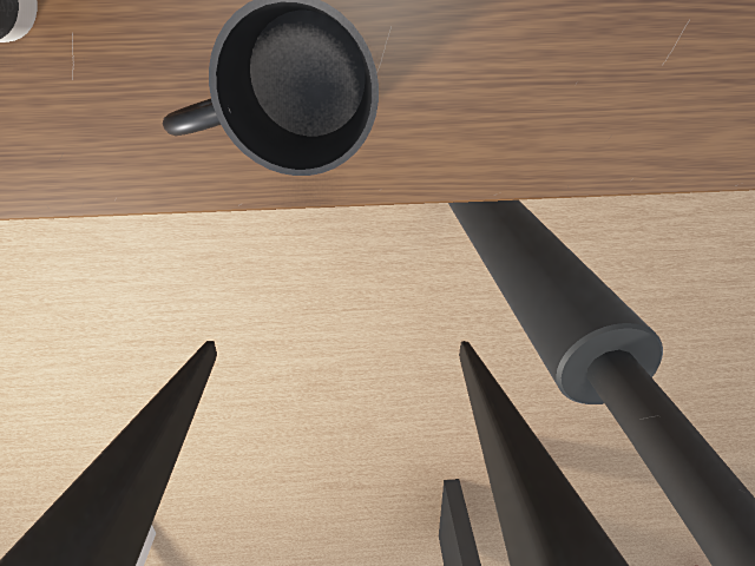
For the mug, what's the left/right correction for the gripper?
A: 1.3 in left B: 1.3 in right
A
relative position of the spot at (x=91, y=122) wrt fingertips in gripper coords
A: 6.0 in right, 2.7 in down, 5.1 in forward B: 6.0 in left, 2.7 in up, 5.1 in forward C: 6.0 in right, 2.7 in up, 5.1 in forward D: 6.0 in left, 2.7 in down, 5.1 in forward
B
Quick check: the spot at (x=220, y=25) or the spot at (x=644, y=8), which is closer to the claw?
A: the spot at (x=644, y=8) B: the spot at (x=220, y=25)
B
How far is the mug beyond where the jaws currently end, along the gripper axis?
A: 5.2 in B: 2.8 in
A
